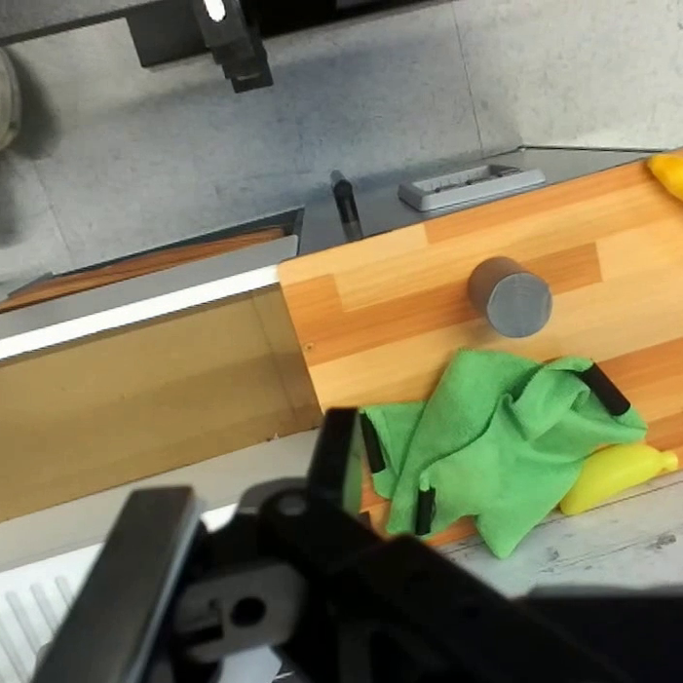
**Question:** need width of the grey cylinder
**Answer:** 0.043 metres

**Question:** If I'm looking through this camera, how far away is the grey cylinder?
**Answer:** 0.462 metres

**Question:** Quick check: how far is the yellow banana at column 615, row 475 from the grey cylinder at column 517, row 303?
**Answer:** 0.168 metres

**Question:** Work out how far the dark end strip is from the camera's viewpoint.
**Answer:** 0.514 metres

**Question:** the depth at the yellow banana?
**Answer:** 0.538 metres

